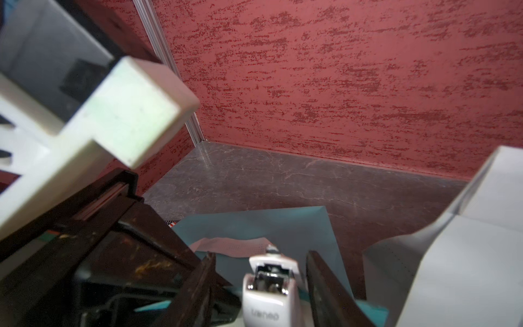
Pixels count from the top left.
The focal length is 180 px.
Along the viewing direction, how far away is the small white stapler located at (271, 307) (cm)? A rough figure will do. Number only.
7
